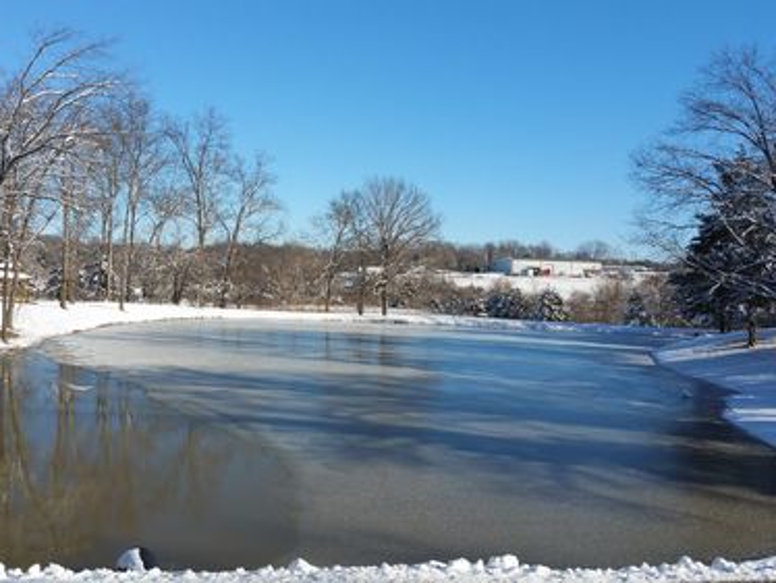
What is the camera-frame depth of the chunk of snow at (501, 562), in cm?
813.3
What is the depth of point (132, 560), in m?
8.227
